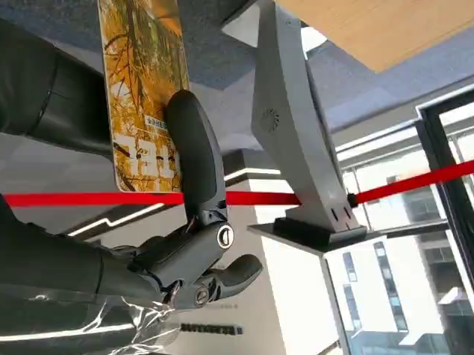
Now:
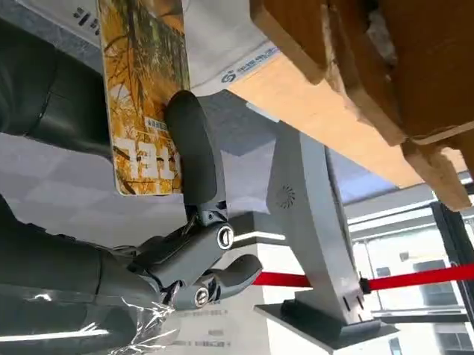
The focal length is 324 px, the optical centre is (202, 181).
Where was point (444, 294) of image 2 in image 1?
[429, 213]
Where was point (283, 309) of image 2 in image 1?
[275, 227]
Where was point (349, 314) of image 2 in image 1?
[337, 223]
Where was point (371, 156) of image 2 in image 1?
[343, 28]
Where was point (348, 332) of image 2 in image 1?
[337, 238]
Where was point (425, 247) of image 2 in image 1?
[410, 167]
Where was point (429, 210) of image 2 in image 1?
[413, 129]
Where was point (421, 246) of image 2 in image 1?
[406, 165]
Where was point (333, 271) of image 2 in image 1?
[320, 186]
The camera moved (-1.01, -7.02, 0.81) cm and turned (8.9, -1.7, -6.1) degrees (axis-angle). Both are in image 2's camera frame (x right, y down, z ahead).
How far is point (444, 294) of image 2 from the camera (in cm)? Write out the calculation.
In image 1: (429, 213)
Lens distortion: small
With the camera's turn undone = (429, 213) rotated by (-8.9, 1.7, 6.1) degrees = (444, 292)
Parallax in y = 292 - 294 = -2 px, too small to triangulate
Depth by eye ~ 293.3 cm
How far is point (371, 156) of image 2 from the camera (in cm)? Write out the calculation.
In image 1: (343, 28)
Lens distortion: small
With the camera's turn undone = (343, 28) rotated by (-8.9, 1.7, 6.1) degrees = (359, 99)
Parallax in y = 99 - 156 = -57 px
Pixels from centre = 99 - 181 = -82 px
Depth = (focal length * move down - pixels from centre * move ahead) / parallax = (324 * (-7.02) - (-82) * 0.81) / (-57) = (-2274.48 - (-66.42)) / (-57) = -2208.06 / (-57) = 38.7 cm
